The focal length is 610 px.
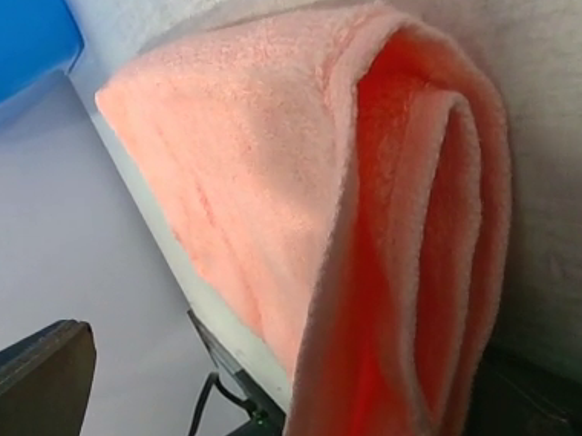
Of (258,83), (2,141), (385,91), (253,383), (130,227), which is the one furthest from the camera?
(130,227)

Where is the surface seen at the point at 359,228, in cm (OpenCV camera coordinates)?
(1.1, 0.2, 10.1)

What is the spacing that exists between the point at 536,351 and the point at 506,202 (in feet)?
0.126

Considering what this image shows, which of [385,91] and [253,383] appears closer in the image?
[385,91]

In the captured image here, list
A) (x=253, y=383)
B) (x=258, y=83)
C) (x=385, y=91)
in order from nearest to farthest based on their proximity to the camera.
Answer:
(x=385, y=91) < (x=258, y=83) < (x=253, y=383)

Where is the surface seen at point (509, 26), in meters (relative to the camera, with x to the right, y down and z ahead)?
(0.031, -0.027, 0.089)

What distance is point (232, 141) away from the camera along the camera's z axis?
0.166 metres

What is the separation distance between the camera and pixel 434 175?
0.306ft

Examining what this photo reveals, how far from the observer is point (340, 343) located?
103 mm

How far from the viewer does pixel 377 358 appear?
0.105m

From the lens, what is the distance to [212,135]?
7.10 inches

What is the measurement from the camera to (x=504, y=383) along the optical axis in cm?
10.1

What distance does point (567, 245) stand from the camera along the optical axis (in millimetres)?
99

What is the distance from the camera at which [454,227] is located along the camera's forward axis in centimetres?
9.8

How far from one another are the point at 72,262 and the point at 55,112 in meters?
0.182

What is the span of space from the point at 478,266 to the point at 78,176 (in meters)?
0.689

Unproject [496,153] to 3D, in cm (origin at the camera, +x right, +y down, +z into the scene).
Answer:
(3.2, -1.0, 9.5)

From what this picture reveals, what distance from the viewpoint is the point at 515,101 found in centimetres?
9.4

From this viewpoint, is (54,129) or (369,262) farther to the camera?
(54,129)

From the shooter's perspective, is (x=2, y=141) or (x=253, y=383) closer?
(x=253, y=383)

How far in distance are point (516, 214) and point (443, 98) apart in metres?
0.029

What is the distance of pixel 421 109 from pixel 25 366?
0.080m

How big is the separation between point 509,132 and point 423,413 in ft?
0.160
